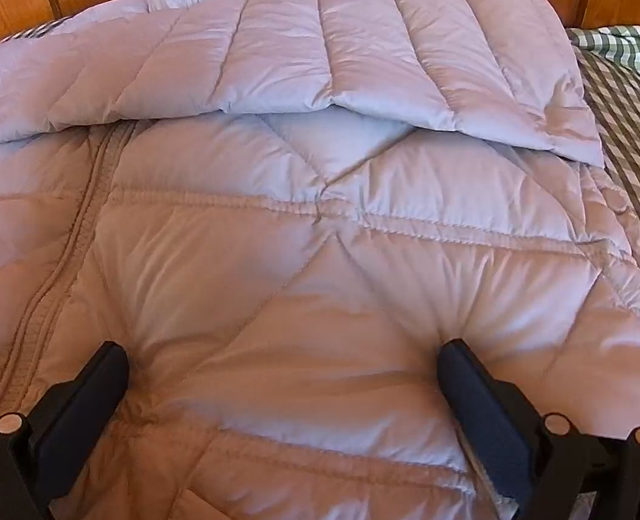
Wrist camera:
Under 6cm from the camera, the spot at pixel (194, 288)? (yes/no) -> no
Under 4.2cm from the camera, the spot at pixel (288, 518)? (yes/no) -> no
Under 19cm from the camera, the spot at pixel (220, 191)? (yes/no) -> yes
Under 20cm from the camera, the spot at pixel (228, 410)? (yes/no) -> yes
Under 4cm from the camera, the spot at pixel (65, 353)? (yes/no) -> no
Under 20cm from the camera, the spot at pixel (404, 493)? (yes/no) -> yes
